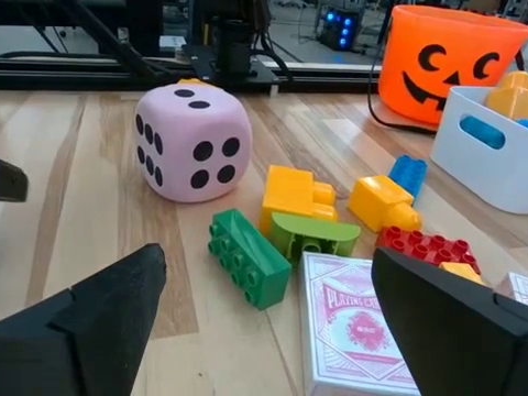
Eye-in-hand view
- Move the end effector until it points at the pink die at 191,140 — how far in each direction, sideways and vertical (mm)?
= 44 left, 3 up
- My fingers vs the red block at 429,248: how far apart, left to right (mm)?
= 130 right
- Within 30 millimetres, is the end effector aimed at the green block at 249,255? Write 1 for yes and 0 for no.
= 0
- Estimate the distance from the camera to the red block at 429,248. Use mm. Leave out the unit.
= 259
